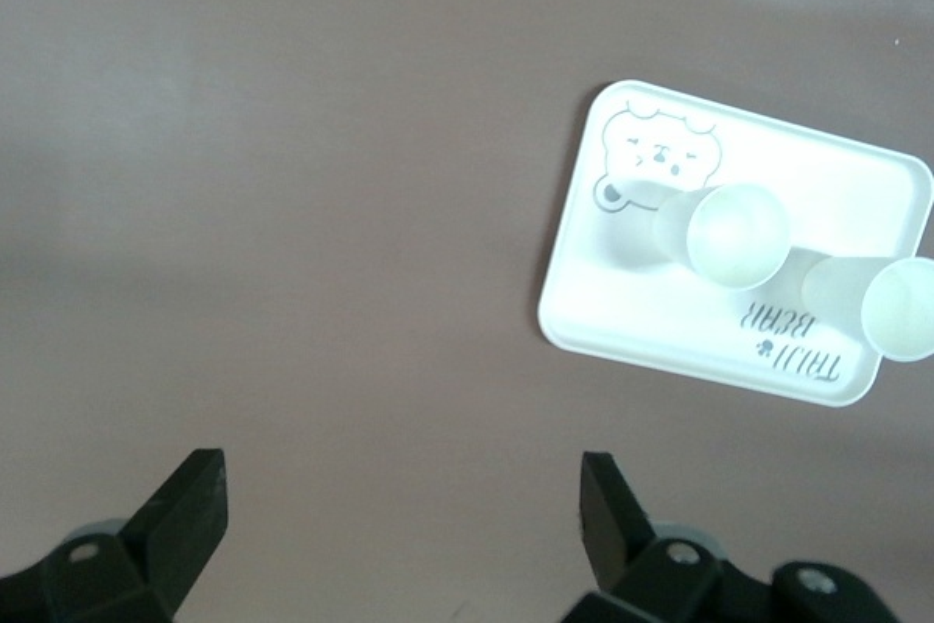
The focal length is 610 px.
**Question:** Is the cup @ (x=877, y=299) positioned less than 70 cm from the arm's fingertips?
**Answer:** yes

**Question:** Does the cream bear-printed tray @ (x=617, y=302) lie on the left-hand or right-hand side of the gripper? Reply in plain English.
**Answer:** Aligning the TCP with the cream bear-printed tray @ (x=617, y=302) requires a shift to the right.

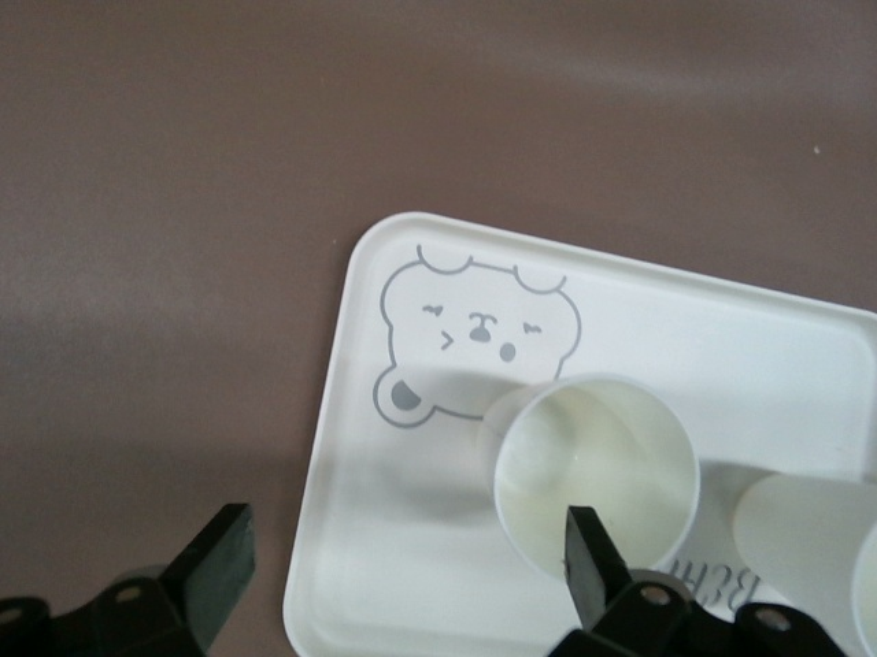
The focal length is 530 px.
**Question:** Is the cream bear-printed tray @ (x=461, y=311) positioned less than 30 cm from the arm's fingertips?
**Answer:** yes

**Question:** Does the cup @ (x=583, y=441) lie on the left-hand or right-hand side of the gripper? Reply in plain English.
**Answer:** Aligning the TCP with the cup @ (x=583, y=441) requires a shift to the right.

